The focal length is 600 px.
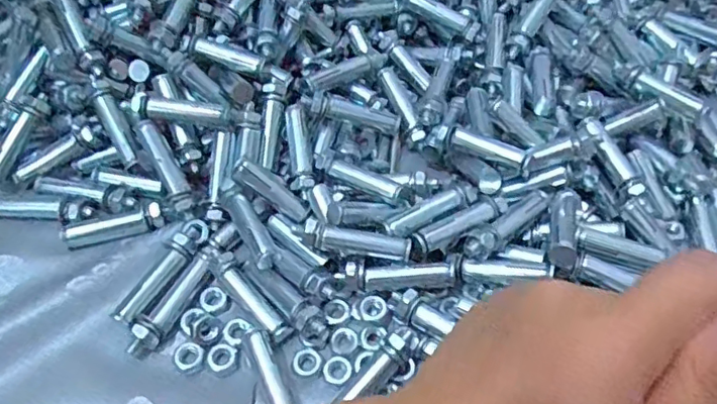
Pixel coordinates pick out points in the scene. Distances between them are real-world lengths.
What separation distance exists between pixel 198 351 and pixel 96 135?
0.14 m

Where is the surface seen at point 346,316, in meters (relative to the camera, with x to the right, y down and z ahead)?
(-0.005, 0.054, 0.283)

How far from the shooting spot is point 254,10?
35.3cm

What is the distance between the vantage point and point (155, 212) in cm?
30.7

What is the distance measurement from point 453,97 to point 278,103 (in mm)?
105

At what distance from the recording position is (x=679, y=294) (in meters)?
0.15

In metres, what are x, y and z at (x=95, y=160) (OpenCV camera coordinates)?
(-0.143, -0.023, 0.327)

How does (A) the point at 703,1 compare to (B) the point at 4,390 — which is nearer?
(B) the point at 4,390

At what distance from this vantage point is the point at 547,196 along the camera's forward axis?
0.30 m

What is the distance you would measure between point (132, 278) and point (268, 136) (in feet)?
0.33

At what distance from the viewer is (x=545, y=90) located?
0.33 metres

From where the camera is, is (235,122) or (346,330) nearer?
(346,330)

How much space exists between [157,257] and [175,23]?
12.9cm

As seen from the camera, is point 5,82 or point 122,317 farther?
point 5,82

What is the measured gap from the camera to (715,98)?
0.36m

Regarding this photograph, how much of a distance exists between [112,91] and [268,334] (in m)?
0.17

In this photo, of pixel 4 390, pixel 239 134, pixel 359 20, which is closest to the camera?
pixel 4 390

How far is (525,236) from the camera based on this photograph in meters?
0.30

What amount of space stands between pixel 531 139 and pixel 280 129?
0.14 meters

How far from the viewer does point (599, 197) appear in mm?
310

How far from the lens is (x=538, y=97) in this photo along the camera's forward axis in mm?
335

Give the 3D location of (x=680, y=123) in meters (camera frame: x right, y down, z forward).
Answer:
(0.175, -0.043, 0.326)

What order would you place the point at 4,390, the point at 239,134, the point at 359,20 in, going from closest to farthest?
the point at 4,390 → the point at 239,134 → the point at 359,20
